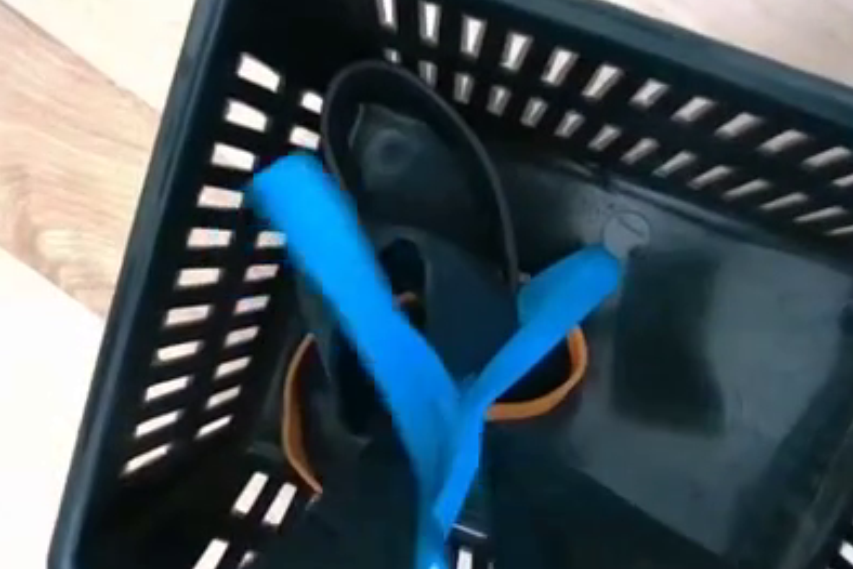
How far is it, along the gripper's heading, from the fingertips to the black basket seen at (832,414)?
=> Looks like 0.034 metres.
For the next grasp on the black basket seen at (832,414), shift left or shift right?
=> The answer is right.
